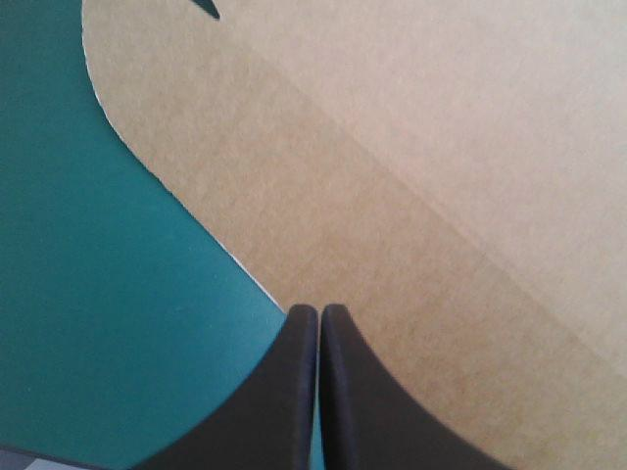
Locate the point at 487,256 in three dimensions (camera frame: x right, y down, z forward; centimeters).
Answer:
(9.2, 2.3, 25.5)

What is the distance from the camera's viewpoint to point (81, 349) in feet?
0.913

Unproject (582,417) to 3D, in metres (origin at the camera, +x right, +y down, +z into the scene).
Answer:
(0.131, 0.100, 0.237)

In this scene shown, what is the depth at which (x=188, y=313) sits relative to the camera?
27.4 centimetres

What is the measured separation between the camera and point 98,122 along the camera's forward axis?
0.304 m

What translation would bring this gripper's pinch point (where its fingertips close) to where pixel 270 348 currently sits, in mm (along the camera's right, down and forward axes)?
(-10, -5, -27)

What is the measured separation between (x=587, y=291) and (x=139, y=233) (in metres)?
0.245

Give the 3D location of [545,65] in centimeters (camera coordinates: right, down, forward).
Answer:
(12.8, -8.1, 26.9)

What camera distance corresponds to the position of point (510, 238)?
0.255 m

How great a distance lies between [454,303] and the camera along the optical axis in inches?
9.99

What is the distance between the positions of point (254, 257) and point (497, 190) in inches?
5.42

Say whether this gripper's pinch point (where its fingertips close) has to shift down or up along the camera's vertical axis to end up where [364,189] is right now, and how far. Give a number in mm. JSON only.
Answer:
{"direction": "up", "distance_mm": 45}

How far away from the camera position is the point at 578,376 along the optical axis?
9.38 inches

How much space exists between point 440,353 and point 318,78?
0.168 m

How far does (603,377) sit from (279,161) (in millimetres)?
199

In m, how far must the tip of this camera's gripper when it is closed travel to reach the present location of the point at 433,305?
0.147

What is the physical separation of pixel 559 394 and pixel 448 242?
0.090 m

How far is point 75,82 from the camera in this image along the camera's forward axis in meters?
0.311

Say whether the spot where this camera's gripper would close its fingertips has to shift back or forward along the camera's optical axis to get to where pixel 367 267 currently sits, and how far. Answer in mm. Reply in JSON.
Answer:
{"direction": "forward", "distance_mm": 141}

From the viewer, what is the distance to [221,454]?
2.40 inches

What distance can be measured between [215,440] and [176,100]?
0.262m

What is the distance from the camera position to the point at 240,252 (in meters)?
0.275
